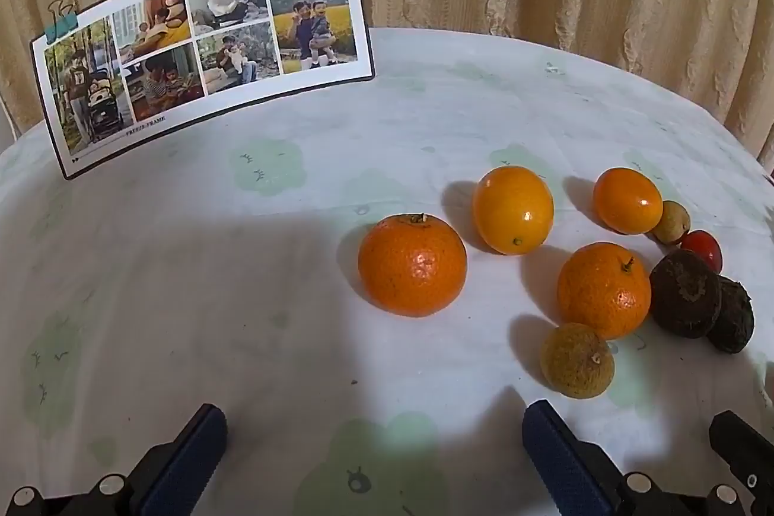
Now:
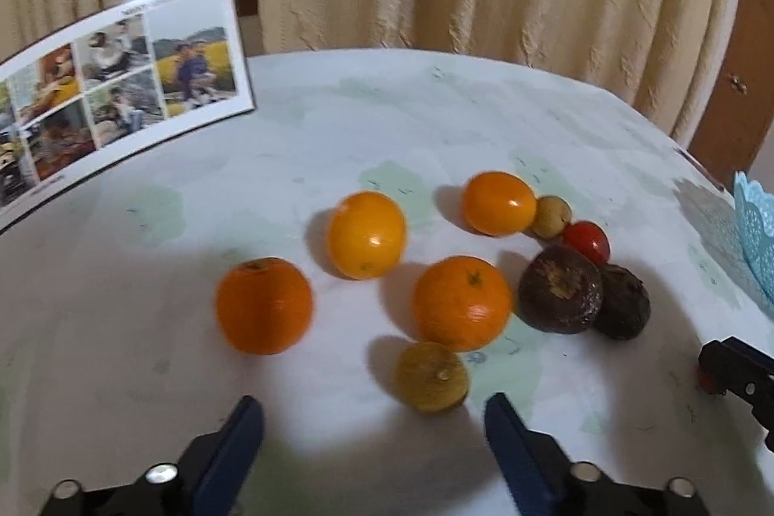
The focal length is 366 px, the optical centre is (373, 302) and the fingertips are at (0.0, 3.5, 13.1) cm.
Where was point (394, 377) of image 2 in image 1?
[540, 357]
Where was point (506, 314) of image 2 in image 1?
[646, 307]
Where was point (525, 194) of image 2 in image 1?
[654, 195]
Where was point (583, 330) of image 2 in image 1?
[700, 336]
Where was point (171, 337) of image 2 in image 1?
[291, 288]
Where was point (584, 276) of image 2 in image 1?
[707, 282]
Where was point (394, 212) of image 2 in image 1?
[544, 191]
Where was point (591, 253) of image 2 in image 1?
[708, 262]
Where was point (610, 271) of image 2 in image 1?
[724, 283]
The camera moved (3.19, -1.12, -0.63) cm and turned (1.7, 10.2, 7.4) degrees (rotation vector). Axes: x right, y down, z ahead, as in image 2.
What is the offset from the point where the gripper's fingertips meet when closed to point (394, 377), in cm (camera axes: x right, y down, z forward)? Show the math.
Same point in image 1: (540, 357)
Lens distortion: too large to triangulate
Depth ≈ 14.0 cm
Right of the camera = (x - centre x) × depth / focal length = (394 - 373) × 14.0 / 366 = 0.8 cm
Down from the camera = (y - centre y) × depth / focal length = (377 - 302) × 14.0 / 366 = 2.9 cm
Offset = (right, down, depth) - fingertips = (0.8, 2.9, 14.0) - (0.0, 3.5, 13.1) = (0.8, -0.6, 0.9) cm
Is that point where the fingertips would close? maybe
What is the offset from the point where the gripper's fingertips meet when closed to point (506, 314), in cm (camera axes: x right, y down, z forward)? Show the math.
Same point in image 1: (646, 307)
Lens distortion: too large to triangulate
Depth ≈ 13.6 cm
Right of the camera ≈ 5.2 cm
Down from the camera ≈ 0.5 cm
Offset = (right, down, depth) - fingertips = (5.2, 0.5, 13.6) - (0.0, 3.5, 13.1) = (5.2, -3.0, 0.5) cm
Is that point where the fingertips would close? no
